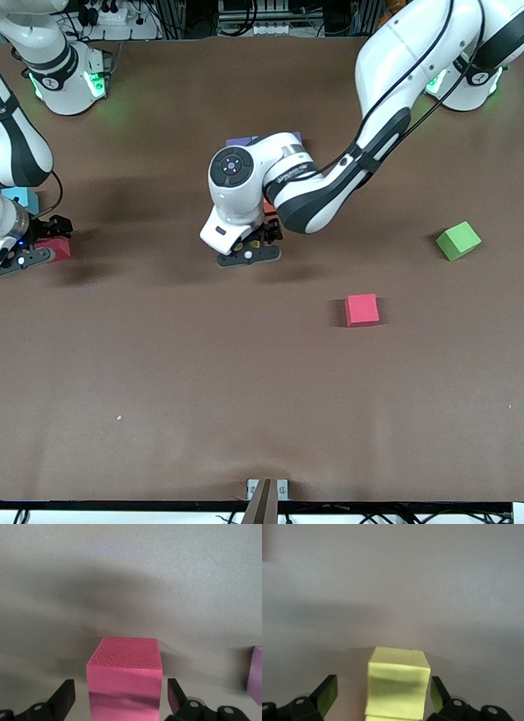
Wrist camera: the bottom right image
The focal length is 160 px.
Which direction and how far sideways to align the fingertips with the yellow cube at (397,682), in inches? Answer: Right by 0.6 inches.
